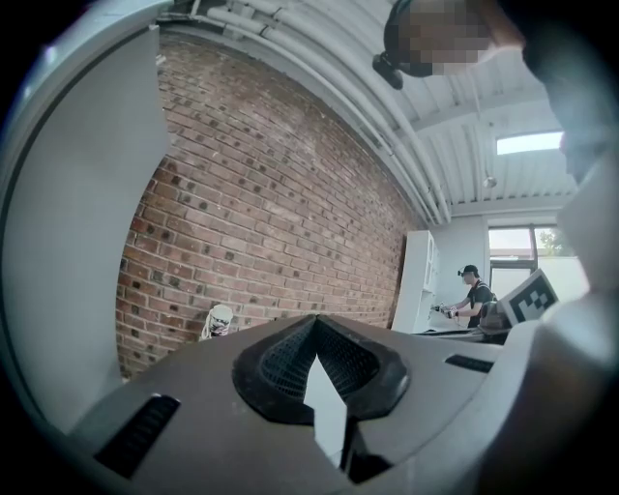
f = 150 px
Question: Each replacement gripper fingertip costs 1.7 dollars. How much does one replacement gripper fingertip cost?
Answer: One replacement gripper fingertip costs 1.7 dollars.

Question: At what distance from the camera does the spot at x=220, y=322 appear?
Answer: 0.456 m

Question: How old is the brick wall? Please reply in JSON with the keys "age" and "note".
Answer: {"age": null, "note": "The wall's age can't be told from the photo."}

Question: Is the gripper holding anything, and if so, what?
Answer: Nothing clearly identifiable

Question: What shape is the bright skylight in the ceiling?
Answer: The skylight looks like a long, narrow rectangle.

